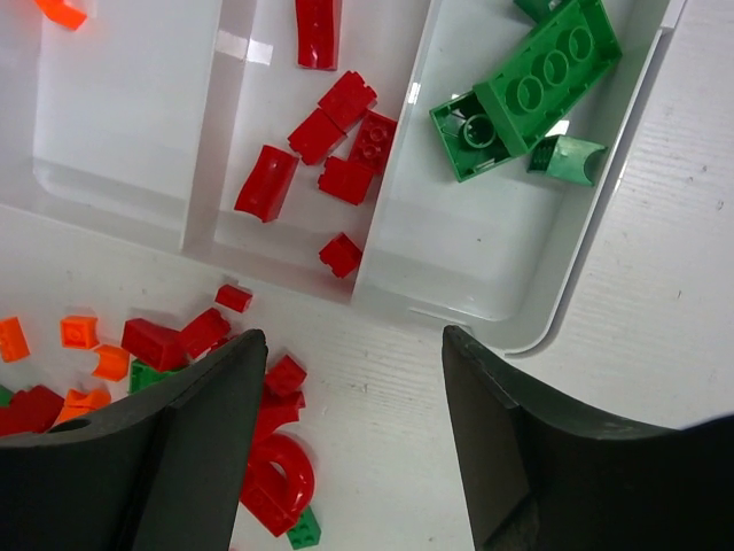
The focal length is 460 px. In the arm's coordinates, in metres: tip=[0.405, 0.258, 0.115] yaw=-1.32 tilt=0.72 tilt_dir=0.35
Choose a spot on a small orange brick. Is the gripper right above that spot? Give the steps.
Small orange brick: at (77, 327)
Going straight down, the gripper lands at: (373, 292)
Gap right in the image ≈ -0.163 m
Gap up in the image ≈ -0.020 m
Image right, in the arm's axes = (cos(yaw), sin(yaw)) = (cos(-1.32), sin(-1.32)) = (0.248, -0.969)
Image up, in the arm's axes = (-sin(yaw), cos(yaw)) = (0.969, 0.248)
Move = gap right × image right + gap up × image up = -0.163 × (0.248, -0.969) + (-0.020) × (0.969, 0.248) = (-0.060, 0.153) m
Target = tip + move = (0.405, 0.258) + (-0.060, 0.153) = (0.345, 0.411) m
Distance to move = √((-0.060)² + 0.153²) = 0.164 m
Lined up (within 0.02 m)? 0.164 ≥ 0.02, so no
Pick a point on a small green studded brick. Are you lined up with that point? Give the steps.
Small green studded brick: at (564, 157)
Going straight down, the gripper lands at: (373, 292)
Gap right in the image ≈ 0.077 m
Gap up in the image ≈ 0.060 m
Image right, in the arm's axes = (cos(yaw), sin(yaw)) = (cos(-1.32), sin(-1.32)) = (0.248, -0.969)
Image up, in the arm's axes = (-sin(yaw), cos(yaw)) = (0.969, 0.248)
Move = gap right × image right + gap up × image up = 0.077 × (0.248, -0.969) + 0.060 × (0.969, 0.248) = (0.077, -0.060) m
Target = tip + move = (0.405, 0.258) + (0.077, -0.060) = (0.482, 0.198) m
Distance to move = √(0.077² + (-0.060)²) = 0.098 m
Lined up (within 0.02 m)? 0.098 ≥ 0.02, so no
